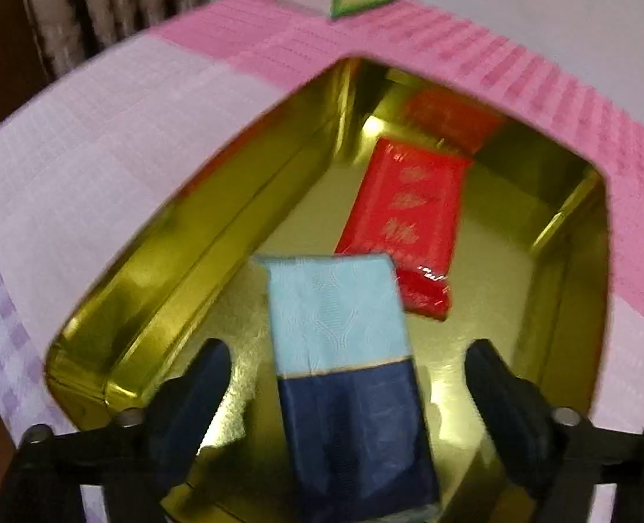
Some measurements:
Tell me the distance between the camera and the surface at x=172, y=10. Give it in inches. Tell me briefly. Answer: I'd say 25.4 in.
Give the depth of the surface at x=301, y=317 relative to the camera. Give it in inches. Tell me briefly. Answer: That's 5.5 in.
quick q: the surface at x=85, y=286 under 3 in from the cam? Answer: No
